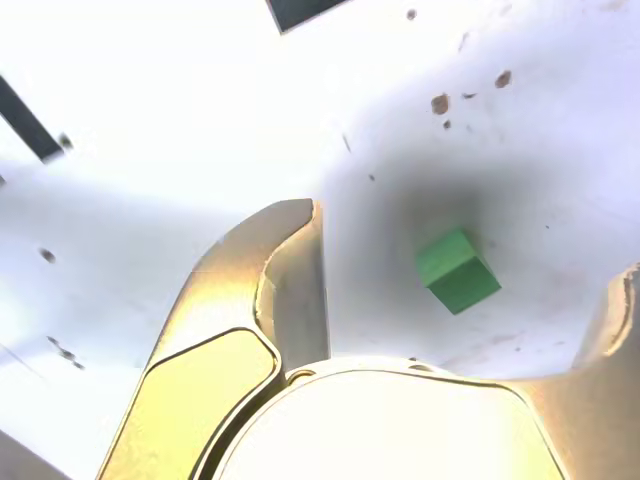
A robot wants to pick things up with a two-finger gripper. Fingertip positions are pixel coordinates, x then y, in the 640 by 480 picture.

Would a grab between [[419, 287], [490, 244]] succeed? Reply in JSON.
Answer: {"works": true}

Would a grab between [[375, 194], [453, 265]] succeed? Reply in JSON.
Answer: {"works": false, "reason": "finger_hits_object"}

